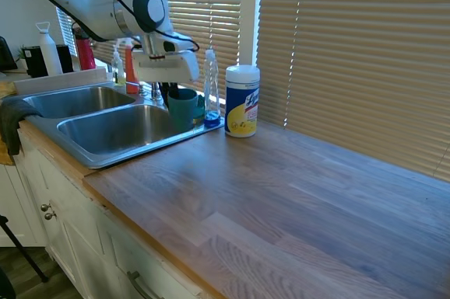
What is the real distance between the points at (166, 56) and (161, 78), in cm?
7.1
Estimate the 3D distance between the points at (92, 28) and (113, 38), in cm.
4.7
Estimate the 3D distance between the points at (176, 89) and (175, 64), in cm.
8.0
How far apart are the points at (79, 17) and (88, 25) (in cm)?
2.7
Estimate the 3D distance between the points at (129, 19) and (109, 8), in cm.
4.8
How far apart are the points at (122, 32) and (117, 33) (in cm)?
1.2
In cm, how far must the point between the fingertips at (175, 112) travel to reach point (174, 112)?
1.5
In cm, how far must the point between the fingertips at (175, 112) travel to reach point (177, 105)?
2.6
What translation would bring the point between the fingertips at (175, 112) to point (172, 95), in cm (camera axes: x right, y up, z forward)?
-0.3, 3.5, -4.3
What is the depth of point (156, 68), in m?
0.81
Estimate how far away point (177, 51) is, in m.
0.73
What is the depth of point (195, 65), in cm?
77.0
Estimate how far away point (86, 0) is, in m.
0.64
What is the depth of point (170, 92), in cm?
84.2
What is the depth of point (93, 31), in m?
0.68
